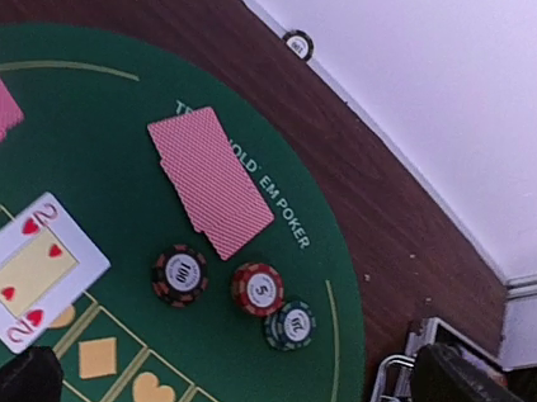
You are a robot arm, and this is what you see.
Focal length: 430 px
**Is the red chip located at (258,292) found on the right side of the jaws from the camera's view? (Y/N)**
Y

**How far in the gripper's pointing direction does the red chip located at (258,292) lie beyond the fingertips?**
Approx. 0.179 m

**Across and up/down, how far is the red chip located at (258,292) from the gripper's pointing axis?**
0.019 m right / 0.135 m down

